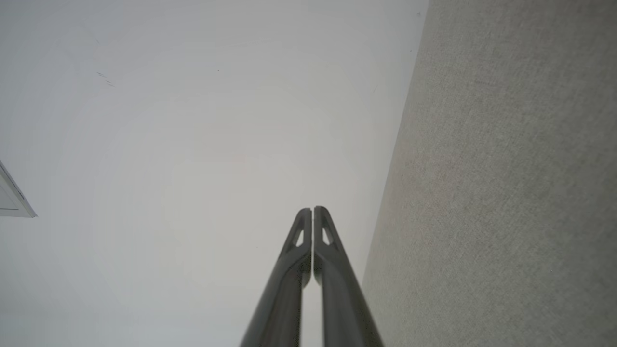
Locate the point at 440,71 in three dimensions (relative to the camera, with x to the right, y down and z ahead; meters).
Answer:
(0.150, -0.113, 0.265)

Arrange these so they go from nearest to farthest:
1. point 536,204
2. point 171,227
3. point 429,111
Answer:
point 536,204, point 429,111, point 171,227

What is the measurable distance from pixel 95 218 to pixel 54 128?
25.1 centimetres

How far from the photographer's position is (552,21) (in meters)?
0.13

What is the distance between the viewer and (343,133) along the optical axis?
1.836 ft

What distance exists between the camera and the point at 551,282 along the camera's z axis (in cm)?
13.2

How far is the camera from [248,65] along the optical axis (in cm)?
50.0

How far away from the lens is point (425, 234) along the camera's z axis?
0.27 meters

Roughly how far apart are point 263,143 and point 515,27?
1.541 feet

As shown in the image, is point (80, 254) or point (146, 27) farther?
point (80, 254)

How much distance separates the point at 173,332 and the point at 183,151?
2.224ft

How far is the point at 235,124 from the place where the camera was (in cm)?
54.0

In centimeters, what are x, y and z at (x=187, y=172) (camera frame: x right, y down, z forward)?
(-29.3, 0.2, 58.4)

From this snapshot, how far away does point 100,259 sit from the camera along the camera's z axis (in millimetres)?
670

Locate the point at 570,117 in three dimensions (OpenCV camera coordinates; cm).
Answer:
(14.5, -3.0, 12.4)

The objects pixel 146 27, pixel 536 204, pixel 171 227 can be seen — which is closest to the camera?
pixel 536 204

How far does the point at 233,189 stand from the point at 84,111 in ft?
1.20

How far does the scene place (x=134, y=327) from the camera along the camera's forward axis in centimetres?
78.6

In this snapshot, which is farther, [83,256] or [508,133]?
[83,256]

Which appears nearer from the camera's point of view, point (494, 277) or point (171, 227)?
point (494, 277)

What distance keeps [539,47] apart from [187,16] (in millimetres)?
540

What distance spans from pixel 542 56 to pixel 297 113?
438 mm

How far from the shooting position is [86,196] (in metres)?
0.59
